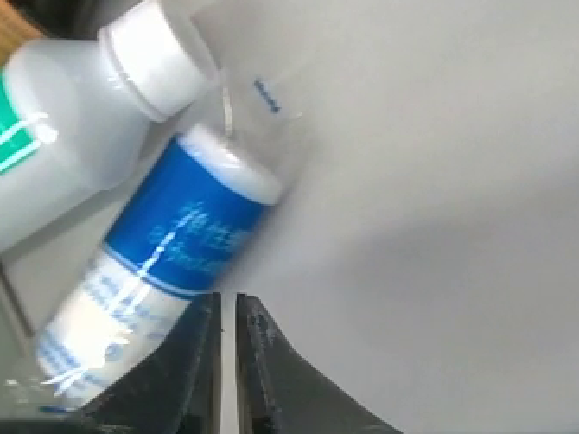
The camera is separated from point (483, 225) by 18.7 centimetres.
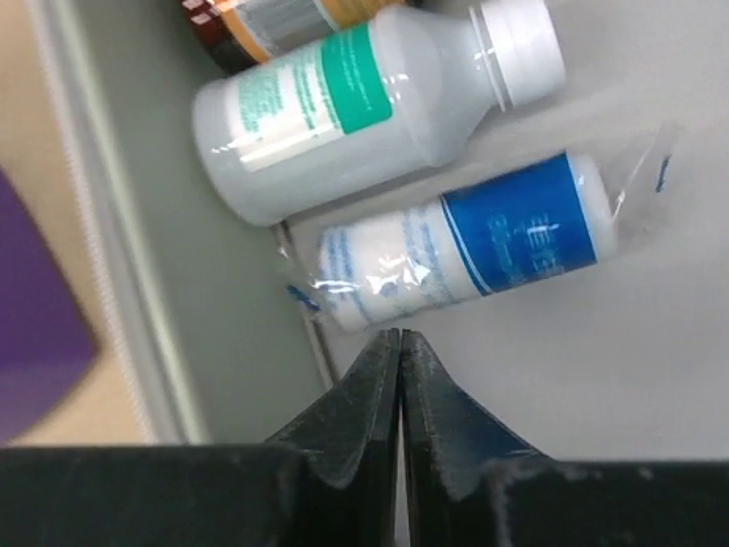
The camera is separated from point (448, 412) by 9.1 centimetres.
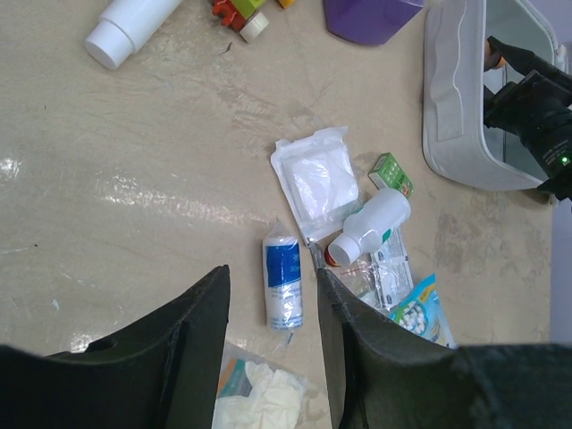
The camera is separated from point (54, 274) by 23.3 centimetres.
